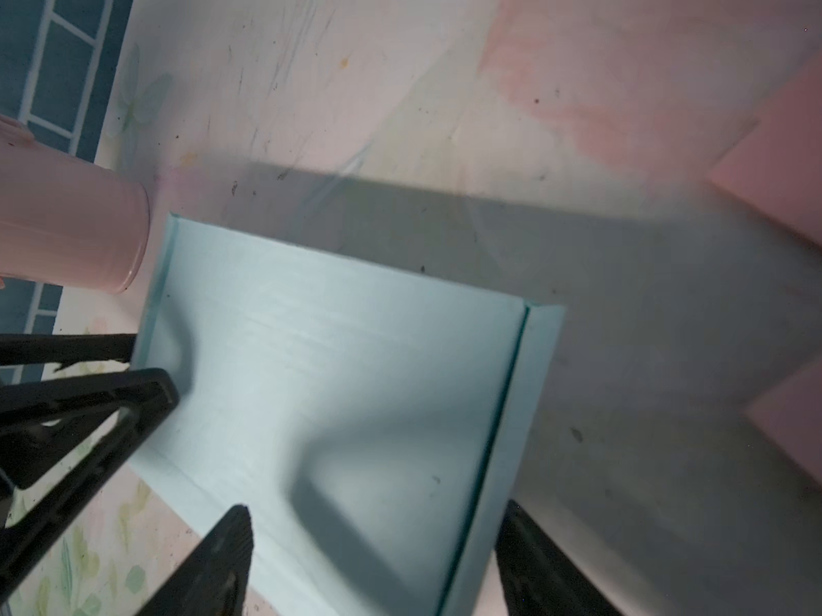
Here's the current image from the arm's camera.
The gap between the jaw tips and the pink cardboard blank seen at 767,170 is about five inches.
